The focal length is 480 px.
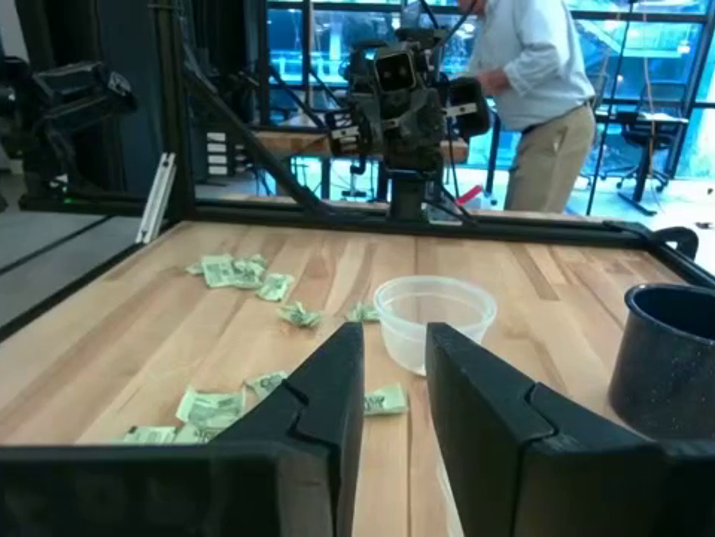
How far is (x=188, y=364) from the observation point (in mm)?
408

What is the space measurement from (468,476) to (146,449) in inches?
2.33

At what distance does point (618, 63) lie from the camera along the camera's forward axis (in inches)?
156.71

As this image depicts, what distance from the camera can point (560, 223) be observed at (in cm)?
79.0

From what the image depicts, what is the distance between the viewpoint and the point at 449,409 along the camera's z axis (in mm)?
88

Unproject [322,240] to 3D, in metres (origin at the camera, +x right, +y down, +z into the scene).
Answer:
(-0.051, -0.041, 0.715)

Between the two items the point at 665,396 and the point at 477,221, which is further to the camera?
the point at 477,221

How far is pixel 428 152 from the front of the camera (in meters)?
0.555

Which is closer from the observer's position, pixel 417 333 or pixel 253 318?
pixel 417 333

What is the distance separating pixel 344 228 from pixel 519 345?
377mm

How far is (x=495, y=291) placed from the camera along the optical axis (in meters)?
0.573

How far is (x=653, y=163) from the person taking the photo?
13.724 ft

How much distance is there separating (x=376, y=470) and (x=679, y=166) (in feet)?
16.138

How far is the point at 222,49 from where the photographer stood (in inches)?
101.22

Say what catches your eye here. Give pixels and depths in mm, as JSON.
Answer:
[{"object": "table", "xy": [541, 313], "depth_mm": 522}]

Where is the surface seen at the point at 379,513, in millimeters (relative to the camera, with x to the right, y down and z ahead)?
(12, 140, 277)

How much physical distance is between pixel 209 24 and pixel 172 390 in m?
2.620

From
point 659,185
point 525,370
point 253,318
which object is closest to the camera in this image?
point 525,370
